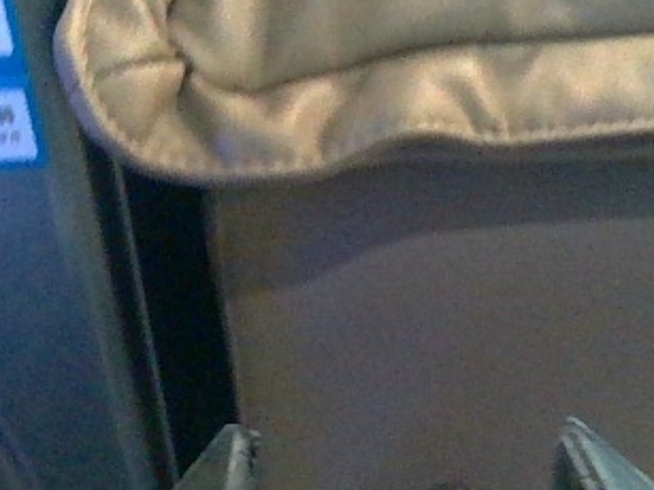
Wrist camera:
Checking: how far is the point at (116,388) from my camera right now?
27.4 centimetres
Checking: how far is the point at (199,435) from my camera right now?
31.2 centimetres
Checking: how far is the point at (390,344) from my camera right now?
29.4 centimetres
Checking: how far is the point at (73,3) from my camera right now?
20.3 centimetres
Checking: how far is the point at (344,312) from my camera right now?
28.8 centimetres
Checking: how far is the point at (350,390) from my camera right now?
30.3 centimetres
